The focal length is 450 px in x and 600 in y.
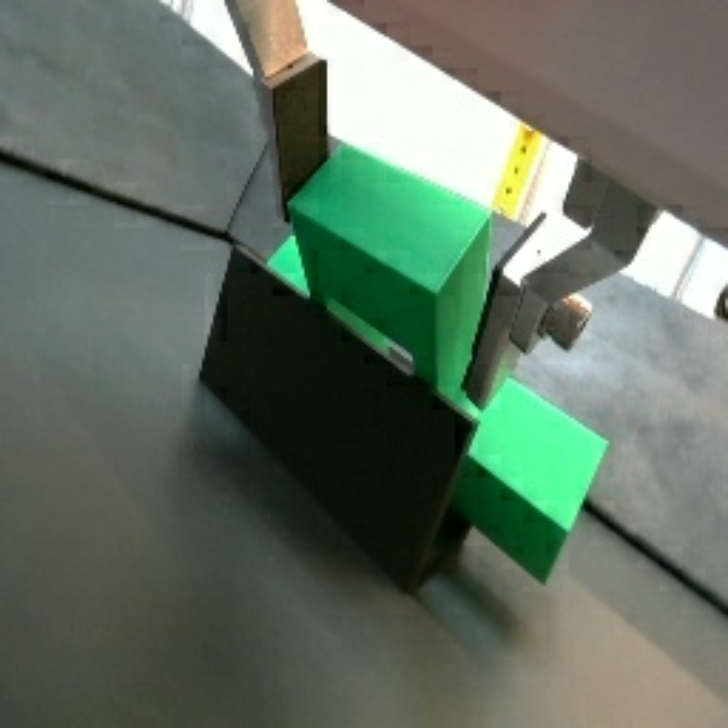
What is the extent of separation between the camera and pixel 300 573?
13.1cm

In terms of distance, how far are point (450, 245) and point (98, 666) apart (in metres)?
0.114

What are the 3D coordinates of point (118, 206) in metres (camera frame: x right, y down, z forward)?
(-0.222, -0.113, 0.414)

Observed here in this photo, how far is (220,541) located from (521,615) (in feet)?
0.378

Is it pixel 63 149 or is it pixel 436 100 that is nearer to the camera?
pixel 63 149

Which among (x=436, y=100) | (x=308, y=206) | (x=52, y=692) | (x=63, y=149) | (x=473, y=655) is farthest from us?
(x=436, y=100)

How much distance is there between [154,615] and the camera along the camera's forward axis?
0.098 m

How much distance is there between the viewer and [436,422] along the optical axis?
14.3 centimetres

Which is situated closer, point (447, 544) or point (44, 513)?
point (44, 513)

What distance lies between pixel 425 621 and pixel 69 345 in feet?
0.503

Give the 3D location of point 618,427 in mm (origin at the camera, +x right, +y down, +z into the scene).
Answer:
(208, 36, 349)

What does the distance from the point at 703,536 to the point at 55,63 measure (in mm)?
581

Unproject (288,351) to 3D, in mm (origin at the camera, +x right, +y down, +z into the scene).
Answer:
(-26, -5, 176)

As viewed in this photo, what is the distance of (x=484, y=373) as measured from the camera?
163mm

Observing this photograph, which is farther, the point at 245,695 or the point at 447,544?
the point at 447,544

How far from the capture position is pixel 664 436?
13.40 inches

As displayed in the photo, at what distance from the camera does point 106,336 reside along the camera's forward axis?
0.636 feet

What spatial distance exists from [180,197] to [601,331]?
1.415ft

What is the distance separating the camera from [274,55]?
0.182 m

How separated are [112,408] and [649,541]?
337 millimetres

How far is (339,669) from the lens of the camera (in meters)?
0.109

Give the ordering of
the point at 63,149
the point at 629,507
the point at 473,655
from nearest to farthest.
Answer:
the point at 473,655 → the point at 629,507 → the point at 63,149

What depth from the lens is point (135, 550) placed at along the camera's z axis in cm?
10.9
